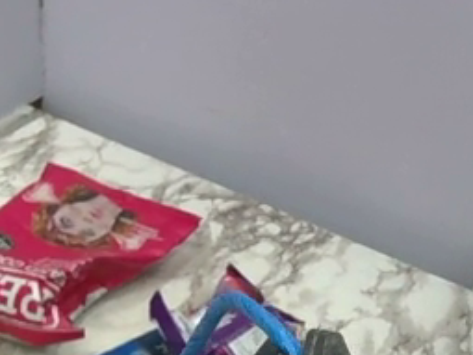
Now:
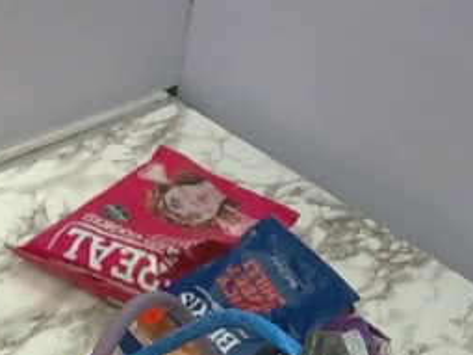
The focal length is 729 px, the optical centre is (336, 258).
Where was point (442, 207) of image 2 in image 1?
[335, 181]
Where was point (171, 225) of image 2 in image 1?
[61, 247]
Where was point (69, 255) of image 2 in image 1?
out of view
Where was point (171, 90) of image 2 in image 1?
[36, 103]
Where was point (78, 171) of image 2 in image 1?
out of view
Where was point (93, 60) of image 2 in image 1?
out of view
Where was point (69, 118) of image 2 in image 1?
out of view
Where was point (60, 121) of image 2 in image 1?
out of view
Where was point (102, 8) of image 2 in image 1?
out of view
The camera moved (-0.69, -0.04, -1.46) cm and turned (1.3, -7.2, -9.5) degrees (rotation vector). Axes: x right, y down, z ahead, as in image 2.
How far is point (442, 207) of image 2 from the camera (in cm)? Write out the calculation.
Same point in image 1: (335, 181)
Lens distortion: small
With the camera's turn undone = (335, 181) rotated by (-1.3, 7.2, 9.5) degrees = (438, 206)
Disparity in x = 438 - 442 = -4 px, too small to triangulate
Depth ≈ 95.4 cm
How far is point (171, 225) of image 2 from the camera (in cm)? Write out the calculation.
Same point in image 1: (61, 247)
Lens distortion: small
With the camera's turn undone = (61, 247) rotated by (-1.3, 7.2, 9.5) degrees = (165, 227)
Disparity in x = 165 - 171 = -6 px, too small to triangulate
Depth ≈ 76.7 cm
